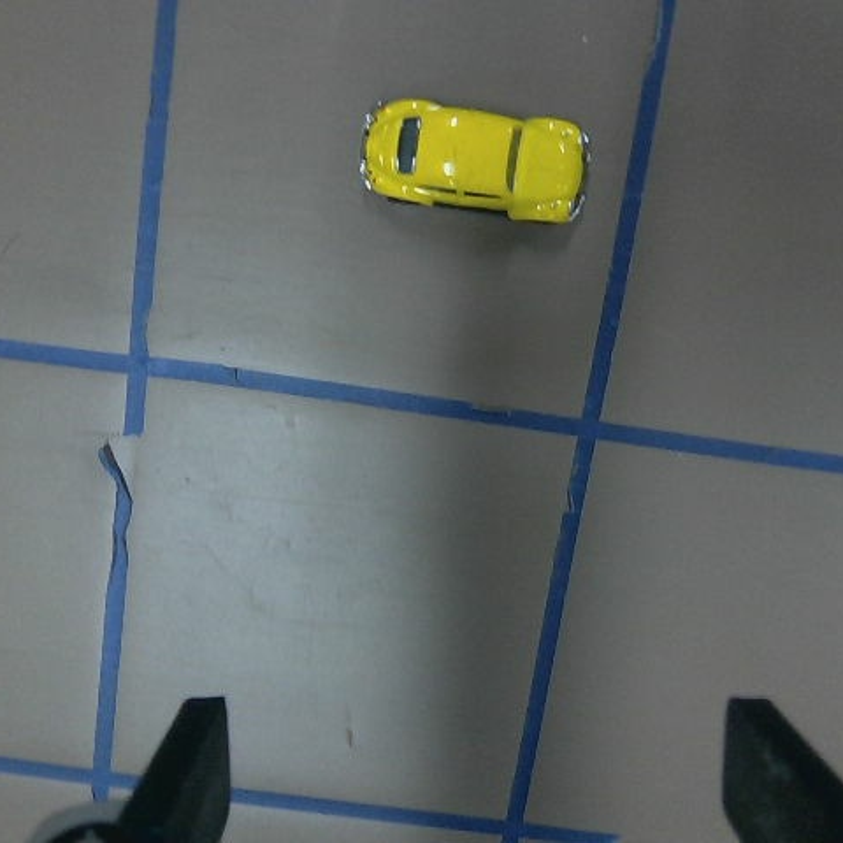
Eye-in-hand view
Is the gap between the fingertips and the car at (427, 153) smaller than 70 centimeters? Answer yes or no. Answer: Yes
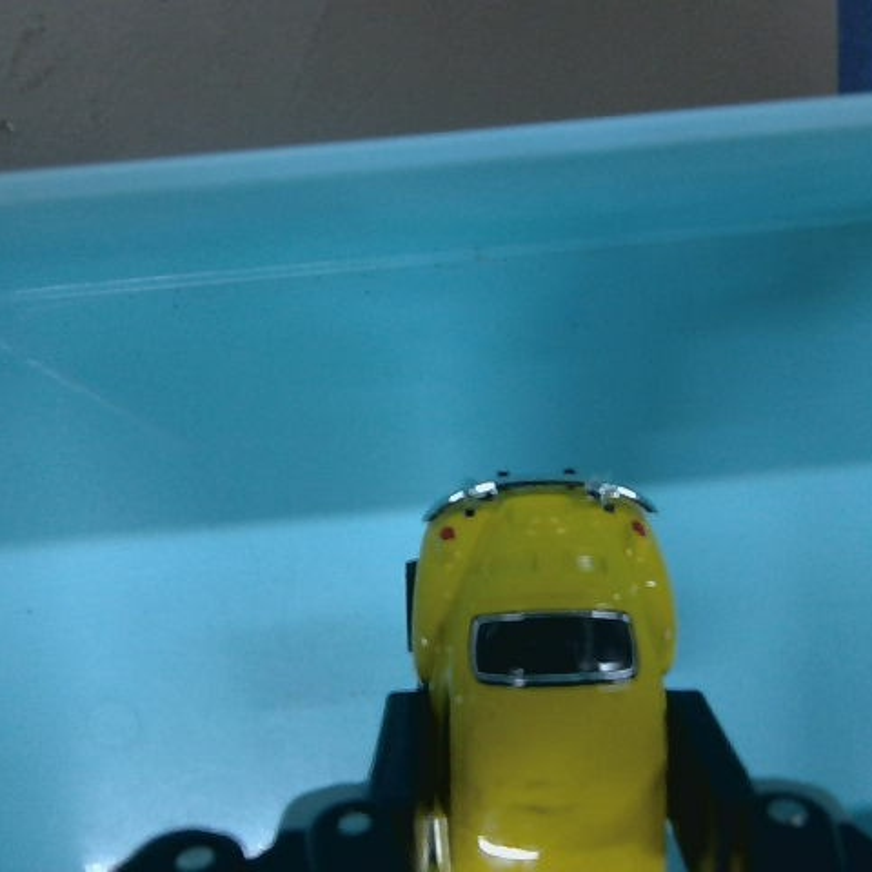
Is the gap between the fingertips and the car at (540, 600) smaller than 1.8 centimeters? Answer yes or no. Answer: No
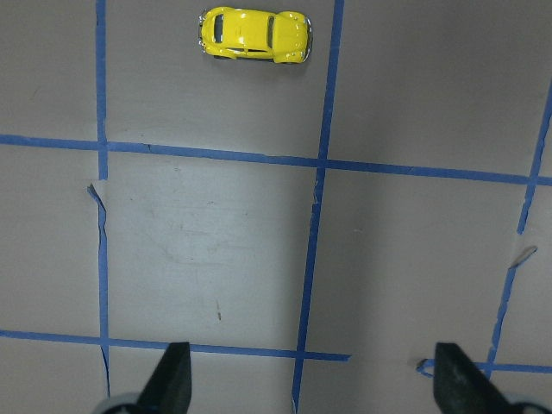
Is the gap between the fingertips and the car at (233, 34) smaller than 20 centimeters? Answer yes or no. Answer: No
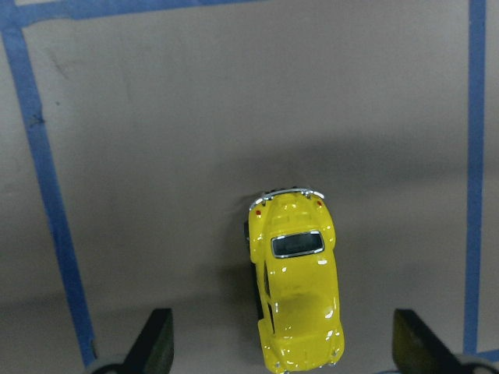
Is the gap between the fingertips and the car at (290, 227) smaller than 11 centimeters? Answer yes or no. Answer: Yes
